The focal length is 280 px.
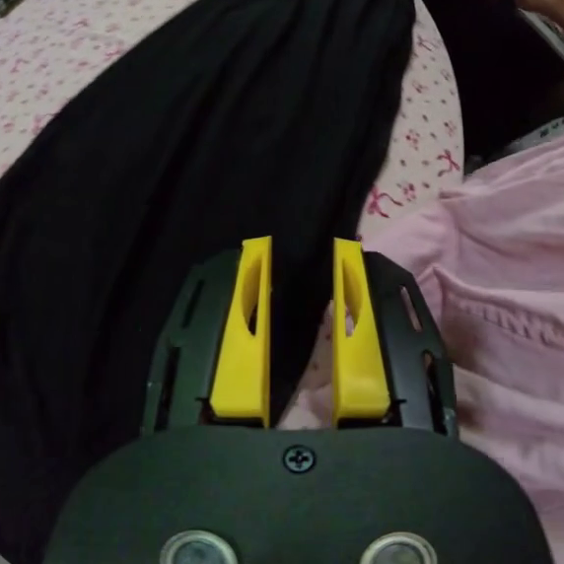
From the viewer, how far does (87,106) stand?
0.677 feet

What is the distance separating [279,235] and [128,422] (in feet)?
0.702

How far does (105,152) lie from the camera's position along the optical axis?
21.0cm

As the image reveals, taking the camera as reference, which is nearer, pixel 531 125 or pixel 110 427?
pixel 110 427

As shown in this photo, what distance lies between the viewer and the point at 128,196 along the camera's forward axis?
21.3 centimetres

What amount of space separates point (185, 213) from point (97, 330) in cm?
12.8

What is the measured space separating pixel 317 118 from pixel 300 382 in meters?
0.244

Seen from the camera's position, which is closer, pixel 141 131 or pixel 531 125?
pixel 141 131

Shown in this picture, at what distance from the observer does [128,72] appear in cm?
21.2

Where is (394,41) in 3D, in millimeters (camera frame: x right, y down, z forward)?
(143, -305, 252)

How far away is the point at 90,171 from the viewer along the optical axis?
0.208 metres

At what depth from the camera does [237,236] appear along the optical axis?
22.3cm

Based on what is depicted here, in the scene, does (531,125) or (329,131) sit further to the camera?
(531,125)

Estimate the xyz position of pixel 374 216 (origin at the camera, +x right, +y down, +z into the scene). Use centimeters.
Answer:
(8.8, -6.1, 24.9)

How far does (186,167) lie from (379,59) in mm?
252

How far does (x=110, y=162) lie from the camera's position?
0.210 metres

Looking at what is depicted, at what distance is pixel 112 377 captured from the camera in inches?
8.35

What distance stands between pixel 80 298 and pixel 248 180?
0.593 ft

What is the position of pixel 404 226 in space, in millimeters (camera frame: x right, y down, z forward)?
(115, -50, 240)

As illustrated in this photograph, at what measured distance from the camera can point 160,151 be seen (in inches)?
8.50

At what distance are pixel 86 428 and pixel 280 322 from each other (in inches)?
8.37
